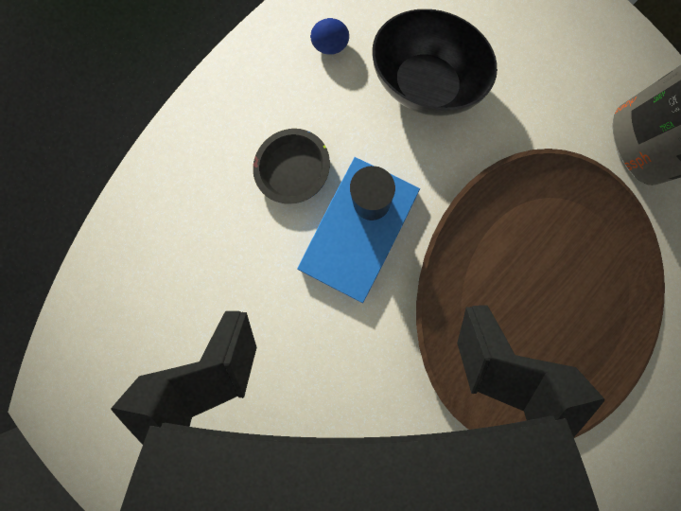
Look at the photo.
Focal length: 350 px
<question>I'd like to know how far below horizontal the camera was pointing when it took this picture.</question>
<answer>about 85°</answer>
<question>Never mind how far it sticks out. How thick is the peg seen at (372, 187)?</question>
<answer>about 0.023 m</answer>
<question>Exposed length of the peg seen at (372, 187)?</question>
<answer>about 0.040 m</answer>
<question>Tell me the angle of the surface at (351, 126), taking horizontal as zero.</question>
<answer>about 0°</answer>
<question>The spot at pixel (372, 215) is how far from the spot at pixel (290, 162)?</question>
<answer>about 0.074 m</answer>
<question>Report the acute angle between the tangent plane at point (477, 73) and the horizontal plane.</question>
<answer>about 59°</answer>
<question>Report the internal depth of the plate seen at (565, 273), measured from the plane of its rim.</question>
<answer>about 0.014 m</answer>
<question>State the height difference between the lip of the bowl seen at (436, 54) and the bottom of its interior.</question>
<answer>about 0.033 m</answer>
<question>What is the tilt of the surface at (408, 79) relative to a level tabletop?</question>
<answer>about 0°</answer>
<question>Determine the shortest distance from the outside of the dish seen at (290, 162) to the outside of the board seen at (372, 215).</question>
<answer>about 0.009 m</answer>
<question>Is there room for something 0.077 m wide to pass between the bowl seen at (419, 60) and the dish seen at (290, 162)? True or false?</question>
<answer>false</answer>
